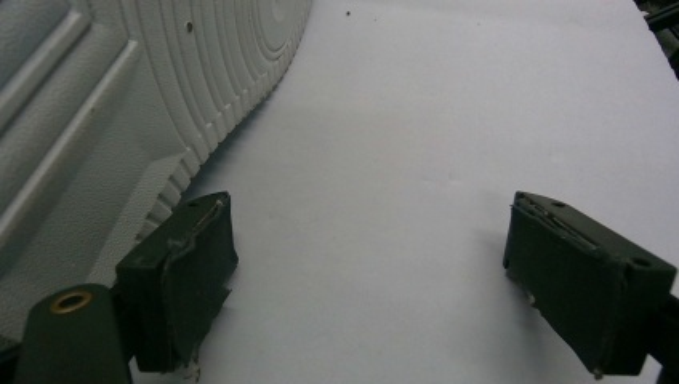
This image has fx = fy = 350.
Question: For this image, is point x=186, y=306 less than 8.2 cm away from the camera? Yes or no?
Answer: Yes.

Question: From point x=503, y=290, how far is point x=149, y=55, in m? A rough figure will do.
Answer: 0.11 m.

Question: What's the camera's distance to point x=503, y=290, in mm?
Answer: 99 mm.

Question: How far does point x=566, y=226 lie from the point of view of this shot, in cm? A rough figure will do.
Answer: 7 cm.

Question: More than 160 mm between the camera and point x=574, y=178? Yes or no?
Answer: No.

